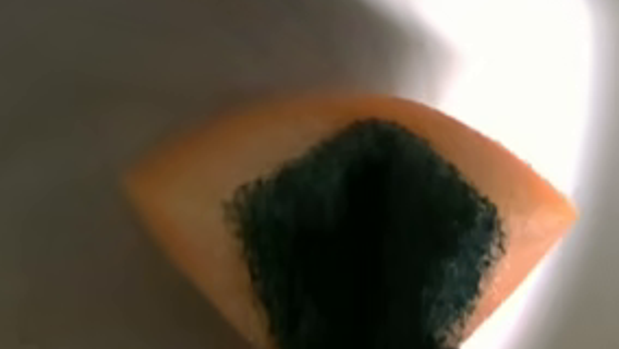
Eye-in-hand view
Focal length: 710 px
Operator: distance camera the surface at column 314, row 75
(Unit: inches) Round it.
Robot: around 4 inches
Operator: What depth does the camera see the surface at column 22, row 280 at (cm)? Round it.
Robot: around 9 centimeters
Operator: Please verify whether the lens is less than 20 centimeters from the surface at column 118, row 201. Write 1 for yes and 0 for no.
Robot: 1
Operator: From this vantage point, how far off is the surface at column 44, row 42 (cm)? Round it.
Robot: around 8 centimeters
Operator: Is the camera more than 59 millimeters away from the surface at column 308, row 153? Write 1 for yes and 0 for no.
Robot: 1
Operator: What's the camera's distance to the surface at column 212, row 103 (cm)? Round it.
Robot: around 9 centimeters
